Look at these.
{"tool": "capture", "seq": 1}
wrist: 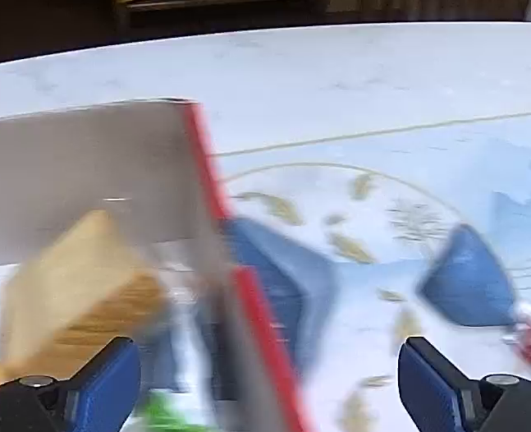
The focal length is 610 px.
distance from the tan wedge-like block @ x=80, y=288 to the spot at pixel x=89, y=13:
82 inches.
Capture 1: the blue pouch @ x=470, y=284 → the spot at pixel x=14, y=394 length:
14 inches.
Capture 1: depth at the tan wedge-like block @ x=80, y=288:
11 inches.
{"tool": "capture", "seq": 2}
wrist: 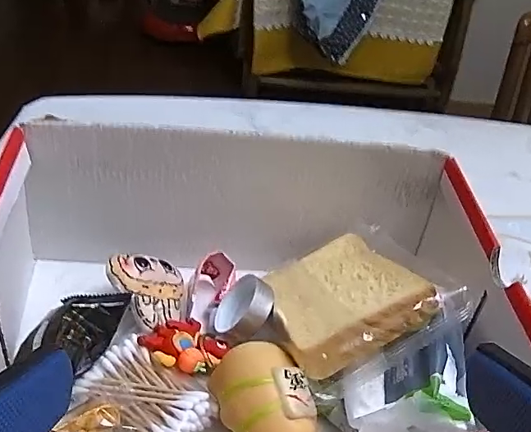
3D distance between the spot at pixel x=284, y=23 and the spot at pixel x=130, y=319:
68 inches.
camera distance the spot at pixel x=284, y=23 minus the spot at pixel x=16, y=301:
62 inches.
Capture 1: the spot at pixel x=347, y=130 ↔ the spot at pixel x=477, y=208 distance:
5 inches.
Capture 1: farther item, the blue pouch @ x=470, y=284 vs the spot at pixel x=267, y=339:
The blue pouch @ x=470, y=284.
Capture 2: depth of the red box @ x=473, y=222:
14 inches.
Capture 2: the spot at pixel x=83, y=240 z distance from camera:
16 inches.
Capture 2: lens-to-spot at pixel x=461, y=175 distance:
15 inches.
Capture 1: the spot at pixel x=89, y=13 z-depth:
83 inches.
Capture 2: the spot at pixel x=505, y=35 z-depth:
87 inches.
